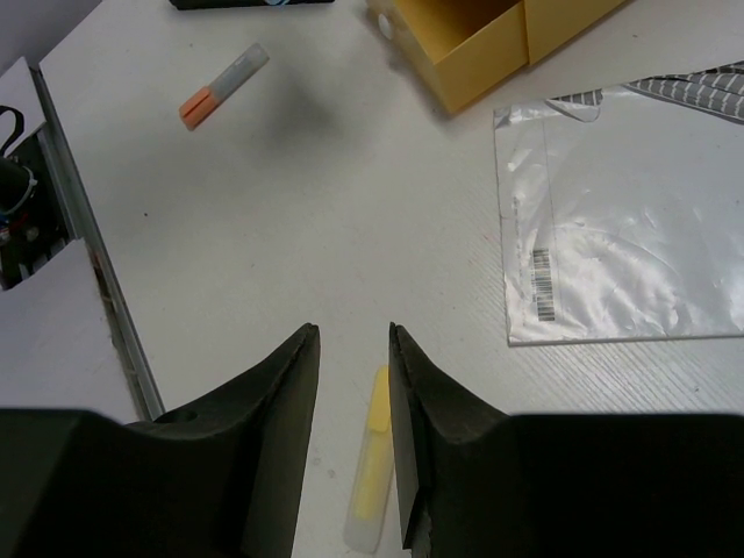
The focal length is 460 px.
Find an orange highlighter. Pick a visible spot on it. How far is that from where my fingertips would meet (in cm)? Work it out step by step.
Where the fingertips would meet: at (353, 336), depth ≈ 14.9 cm
Orange highlighter: at (194, 111), depth ≈ 49.1 cm
Ahead = object depth − fingertip depth = 49.1 − 14.9 = 34.2 cm
Right of the fingertips ≈ -18.7 cm
Down from the fingertips ≈ -20.6 cm
Total distance = √(ahead² + right² + down²) = √(34.2² + (-18.7)² + (-20.6)²) = 44.1 cm
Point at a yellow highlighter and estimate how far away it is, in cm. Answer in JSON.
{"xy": [365, 517], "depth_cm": 29.6}
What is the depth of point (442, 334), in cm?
32.3
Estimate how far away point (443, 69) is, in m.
0.328
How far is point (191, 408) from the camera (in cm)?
8.0
